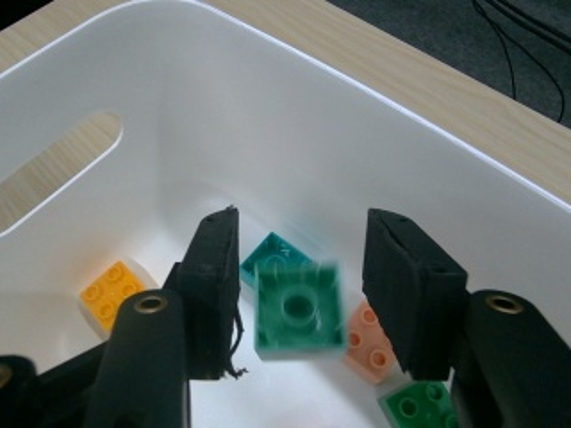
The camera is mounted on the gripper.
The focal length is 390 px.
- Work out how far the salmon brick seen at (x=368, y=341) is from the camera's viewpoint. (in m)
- 0.214 meters
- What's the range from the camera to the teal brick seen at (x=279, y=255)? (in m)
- 0.235 meters
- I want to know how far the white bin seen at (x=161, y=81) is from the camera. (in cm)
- 18.9 centimeters
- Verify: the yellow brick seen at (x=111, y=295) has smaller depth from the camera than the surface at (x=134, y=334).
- nope
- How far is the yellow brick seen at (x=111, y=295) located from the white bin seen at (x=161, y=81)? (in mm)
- 128 millimeters
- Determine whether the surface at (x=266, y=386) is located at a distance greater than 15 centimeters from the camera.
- yep
